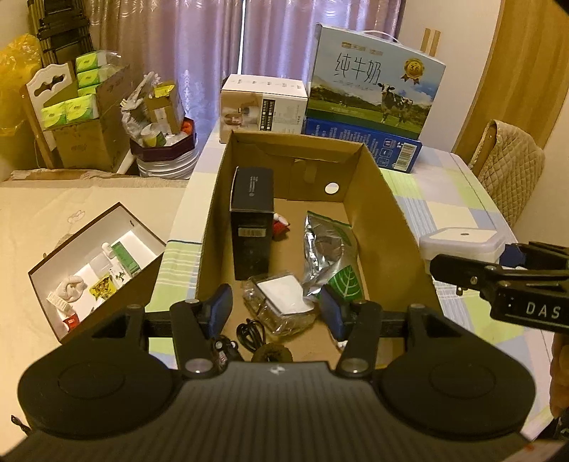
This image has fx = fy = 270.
Seen from the camera, pixel (287, 450) lies at a depth of four centimetres.
The distance from the camera to pixel (415, 23) comes out to eighty-seven centimetres.
Of the two, pixel (450, 186) and pixel (368, 28), the farther is pixel (368, 28).
In camera coordinates, pixel (382, 238) has a depth of thirty-three centimetres.
